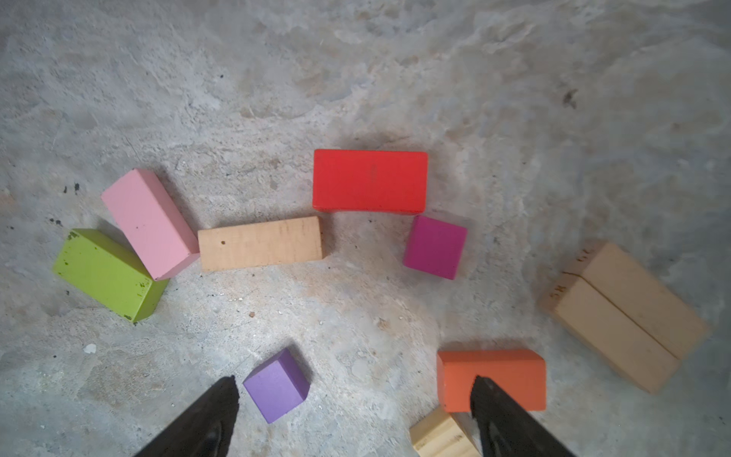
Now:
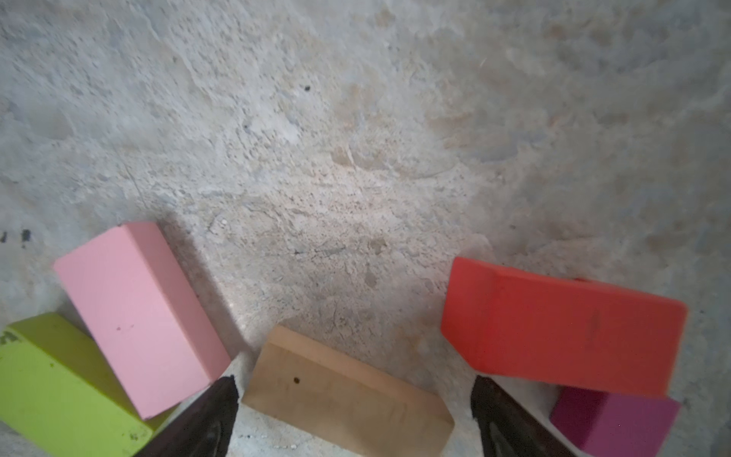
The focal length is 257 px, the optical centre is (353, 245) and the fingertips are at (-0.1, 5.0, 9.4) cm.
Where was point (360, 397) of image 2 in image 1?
[259, 231]
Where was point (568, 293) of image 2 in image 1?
[356, 155]
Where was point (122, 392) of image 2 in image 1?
[140, 262]
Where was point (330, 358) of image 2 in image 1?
[244, 225]
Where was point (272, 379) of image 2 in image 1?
[211, 249]
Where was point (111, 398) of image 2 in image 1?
[129, 264]
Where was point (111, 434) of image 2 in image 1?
[129, 285]
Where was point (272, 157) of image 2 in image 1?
[206, 119]
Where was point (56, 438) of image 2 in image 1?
[101, 291]
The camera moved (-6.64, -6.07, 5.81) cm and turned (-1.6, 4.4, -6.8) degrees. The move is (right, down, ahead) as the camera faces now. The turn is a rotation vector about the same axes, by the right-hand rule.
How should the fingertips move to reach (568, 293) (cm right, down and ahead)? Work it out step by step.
Match in image 1: (356, 155)
Lens distortion: small
Without the rotation = (356, 155) rotated by (1.6, -4.4, 6.8) degrees = (347, 147)
Disparity in x = 347 - 568 = -221 px
Pixels from centre = 347 - 353 = -6 px
Depth = (focal length * move right - pixels from centre * move ahead) / disparity = (257 * (-6.64) - (-6) * 5.81) / (-221) = (-1706.48 - (-34.86)) / (-221) = -1671.62 / (-221) = 7.6 cm
Right of the camera = (x - centre x) * depth / focal length = (568 - 353) * 7.6 / 257 = 6.4 cm
Down from the camera = (y - centre y) * depth / focal length = (293 - 245) * 7.6 / 257 = 1.4 cm
From the fingertips = (right, down, depth) - fingertips = (6.4, 1.4, 7.6) - (-0.1, 5.0, 9.4) = (6.5, -3.6, -1.8) cm
Would the fingertips close on that exact spot? no
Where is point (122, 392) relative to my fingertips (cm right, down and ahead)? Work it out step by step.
Match in image 1: (140, 262)
Lens distortion: small
Without the rotation = (140, 262) rotated by (1.6, -4.4, 6.8) degrees = (104, 227)
Disparity in y = 227 - 392 = -165 px
Pixels from centre = 227 - 245 = -18 px
Depth = (focal length * move down - pixels from centre * move ahead) / disparity = (257 * (-6.07) - (-18) * 5.81) / (-165) = (-1559.99 - (-104.58)) / (-165) = -1455.41 / (-165) = 8.8 cm
Right of the camera: about -8.0 cm
Down from the camera: about 4.7 cm
From the fingertips = (right, down, depth) - fingertips = (-8.0, 4.7, 8.8) - (-0.1, 5.0, 9.4) = (-7.9, -0.3, -0.6) cm
Would the fingertips close on that exact spot? no
